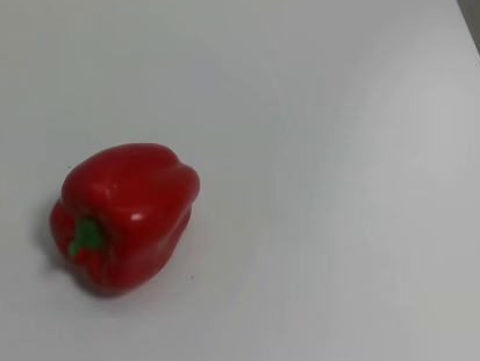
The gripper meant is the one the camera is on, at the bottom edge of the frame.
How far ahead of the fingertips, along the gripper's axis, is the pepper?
9.3 in

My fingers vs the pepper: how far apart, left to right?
Left 1.6 in

